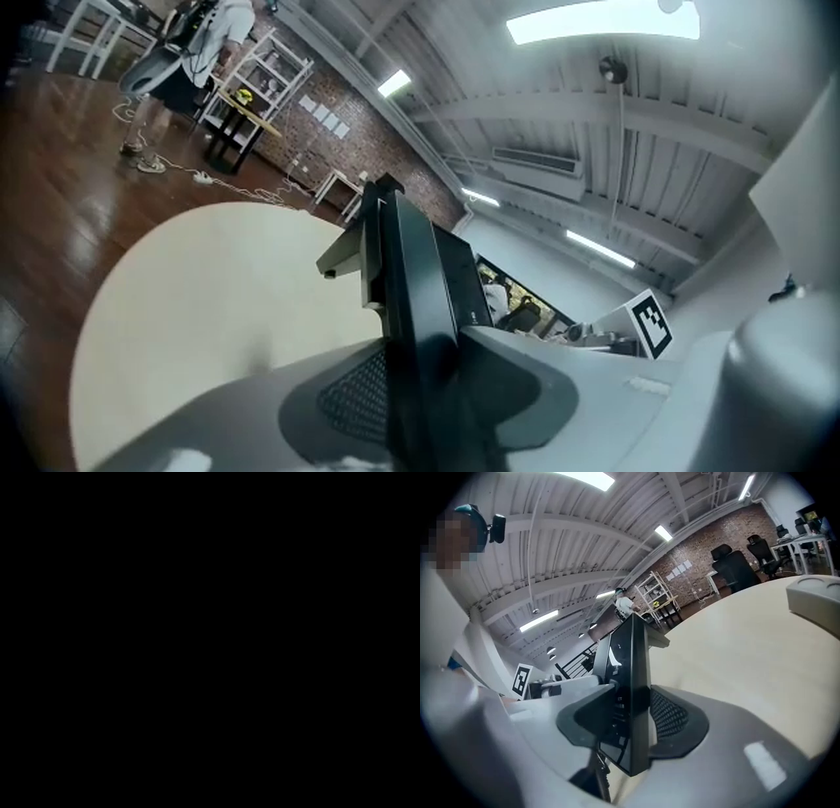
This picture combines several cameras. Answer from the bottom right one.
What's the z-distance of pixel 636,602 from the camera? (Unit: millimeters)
5008
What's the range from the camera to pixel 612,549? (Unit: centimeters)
233.7
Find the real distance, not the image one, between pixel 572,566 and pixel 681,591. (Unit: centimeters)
395.3
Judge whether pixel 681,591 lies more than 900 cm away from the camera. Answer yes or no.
no
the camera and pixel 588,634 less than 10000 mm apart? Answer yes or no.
yes
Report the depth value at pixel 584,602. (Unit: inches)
170.1
